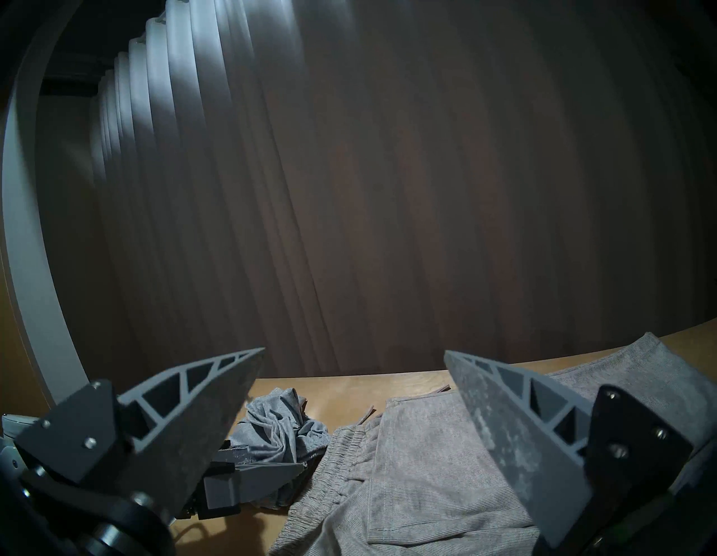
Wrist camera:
1. Say which is more distant from the camera: the beige-grey pants located at (x=425, y=446) or point (x=310, y=138).
Of the beige-grey pants located at (x=425, y=446) and point (x=310, y=138), the more distant from the viewpoint is point (x=310, y=138).
2. Please estimate how far point (x=149, y=370) lies from the beige-grey pants located at (x=425, y=446). I need it in millimeters.
Straight-line distance, point (x=149, y=370) to the beige-grey pants located at (x=425, y=446): 2413 mm.
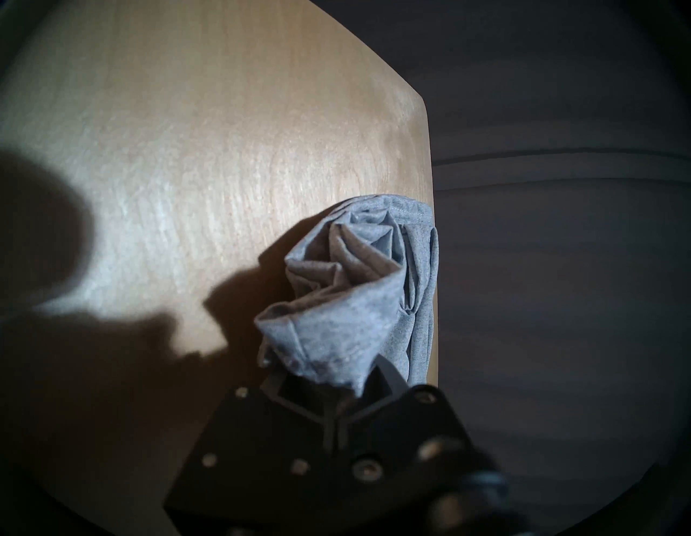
3. Say which is more distant from the camera: point (x=517, y=49) or point (x=427, y=399).
Of point (x=517, y=49) and point (x=427, y=399), the more distant from the viewpoint is point (x=517, y=49).
4. Please estimate how far point (x=427, y=399) lies from point (x=254, y=137). I need it in millimeters.
Straight-line distance, point (x=427, y=399) to point (x=254, y=137): 106 mm.
